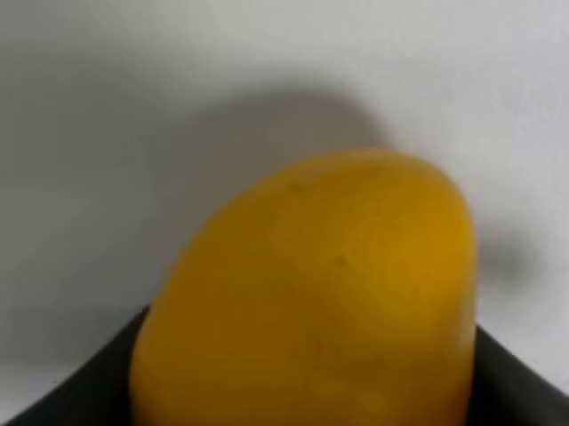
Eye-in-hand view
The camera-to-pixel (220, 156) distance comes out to 102 millimetres.
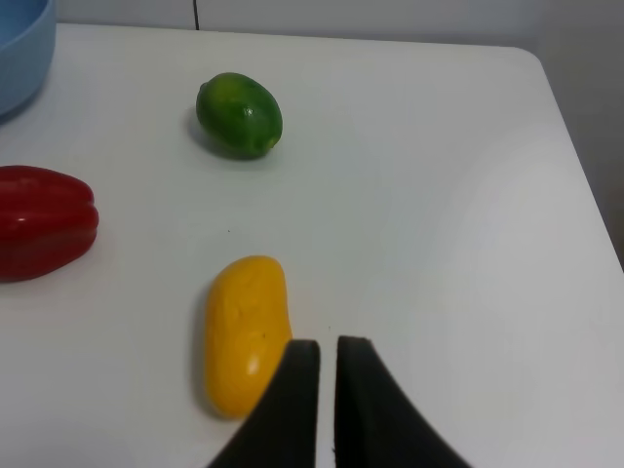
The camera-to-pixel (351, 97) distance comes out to 620 millimetres.
